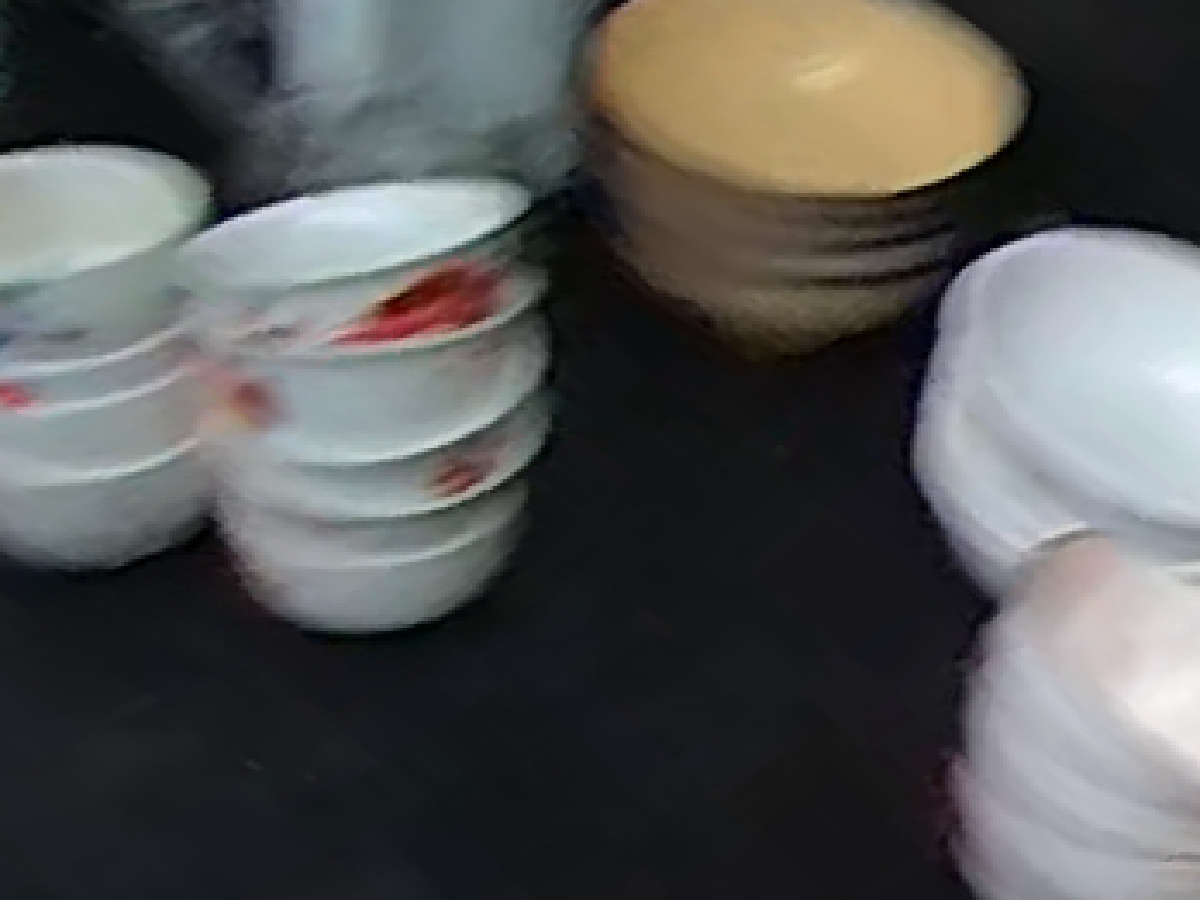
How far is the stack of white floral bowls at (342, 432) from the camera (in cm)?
73.6
